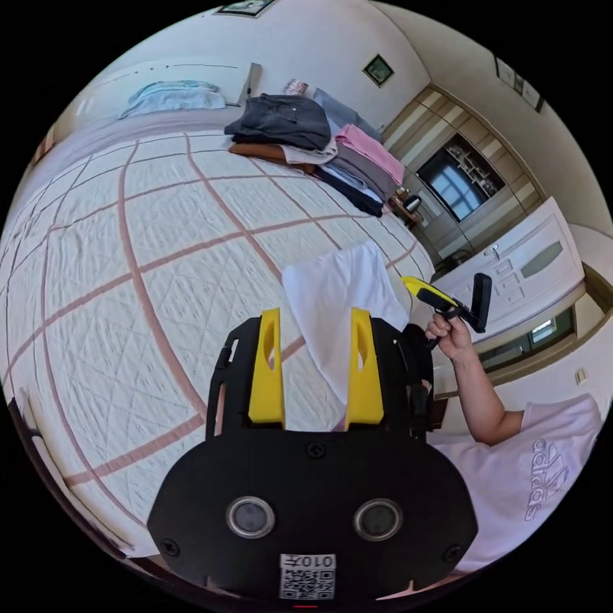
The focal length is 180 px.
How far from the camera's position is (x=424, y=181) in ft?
6.815

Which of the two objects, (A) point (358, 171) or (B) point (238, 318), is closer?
(B) point (238, 318)

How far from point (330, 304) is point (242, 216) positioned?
0.721 ft

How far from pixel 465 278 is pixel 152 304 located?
2.178 meters

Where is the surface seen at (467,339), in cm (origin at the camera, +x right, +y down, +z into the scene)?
(29.7, 4.9, 25.6)

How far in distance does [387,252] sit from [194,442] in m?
0.591

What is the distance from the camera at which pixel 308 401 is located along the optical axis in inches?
8.32

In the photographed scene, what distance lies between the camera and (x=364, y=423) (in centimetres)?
6.0

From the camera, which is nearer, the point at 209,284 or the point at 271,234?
the point at 209,284

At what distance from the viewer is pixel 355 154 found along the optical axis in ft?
1.397

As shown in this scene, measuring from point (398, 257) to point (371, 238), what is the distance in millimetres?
115

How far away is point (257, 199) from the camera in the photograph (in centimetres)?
32.0

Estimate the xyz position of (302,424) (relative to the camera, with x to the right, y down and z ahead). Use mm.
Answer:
(-9, 138, 197)

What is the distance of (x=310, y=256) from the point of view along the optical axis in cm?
31.5

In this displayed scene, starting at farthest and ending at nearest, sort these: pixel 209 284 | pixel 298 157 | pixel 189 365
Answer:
1. pixel 298 157
2. pixel 209 284
3. pixel 189 365

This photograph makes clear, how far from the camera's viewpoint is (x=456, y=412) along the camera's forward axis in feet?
3.087

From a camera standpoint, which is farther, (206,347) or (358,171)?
(358,171)

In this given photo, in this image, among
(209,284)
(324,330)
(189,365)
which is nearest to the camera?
(189,365)

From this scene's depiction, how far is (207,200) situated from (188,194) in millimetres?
42

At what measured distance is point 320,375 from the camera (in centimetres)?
23.3

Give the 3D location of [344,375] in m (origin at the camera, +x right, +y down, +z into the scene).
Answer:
(0.051, 0.090, 0.250)

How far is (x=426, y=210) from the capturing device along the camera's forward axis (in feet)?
7.495

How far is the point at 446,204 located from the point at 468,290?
175.4 centimetres
